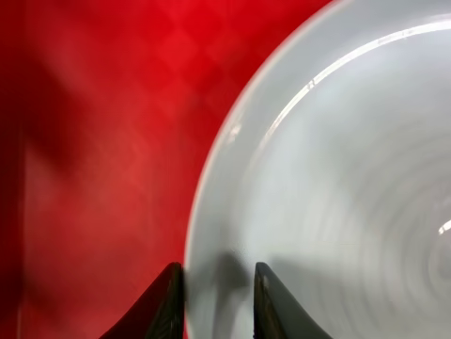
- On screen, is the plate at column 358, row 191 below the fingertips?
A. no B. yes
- A. no
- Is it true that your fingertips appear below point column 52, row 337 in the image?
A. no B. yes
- A. no
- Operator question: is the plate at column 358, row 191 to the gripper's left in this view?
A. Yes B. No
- B. No
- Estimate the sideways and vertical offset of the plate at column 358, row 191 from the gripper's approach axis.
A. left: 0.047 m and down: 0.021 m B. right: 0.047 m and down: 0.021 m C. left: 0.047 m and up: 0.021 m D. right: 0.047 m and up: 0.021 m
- D. right: 0.047 m and up: 0.021 m
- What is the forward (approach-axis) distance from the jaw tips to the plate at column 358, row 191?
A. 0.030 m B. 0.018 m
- B. 0.018 m
